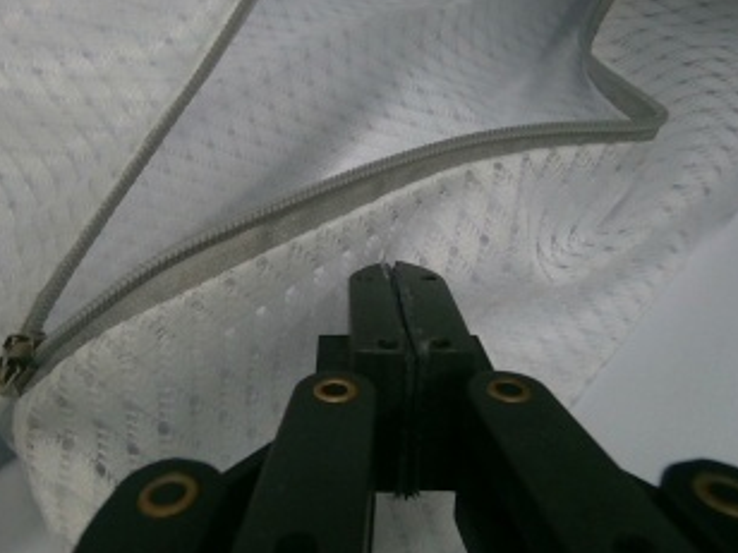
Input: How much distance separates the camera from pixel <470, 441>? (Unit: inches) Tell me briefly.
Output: Pixel <470, 441> appears at a camera distance of 2.8 inches.
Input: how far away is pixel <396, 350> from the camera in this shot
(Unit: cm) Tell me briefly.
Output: The z-distance from the camera to pixel <396, 350> is 7.8 centimeters.
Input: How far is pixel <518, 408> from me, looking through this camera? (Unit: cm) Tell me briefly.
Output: From the lens, pixel <518, 408> is about 6.9 centimeters away.
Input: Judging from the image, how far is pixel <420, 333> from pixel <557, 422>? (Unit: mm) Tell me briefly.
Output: Taking depth into account, pixel <420, 333> and pixel <557, 422> are 23 millimeters apart.
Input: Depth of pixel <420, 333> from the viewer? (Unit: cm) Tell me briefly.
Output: Relative to the camera, pixel <420, 333> sits at a depth of 8.0 centimeters.
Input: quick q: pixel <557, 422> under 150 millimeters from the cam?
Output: yes
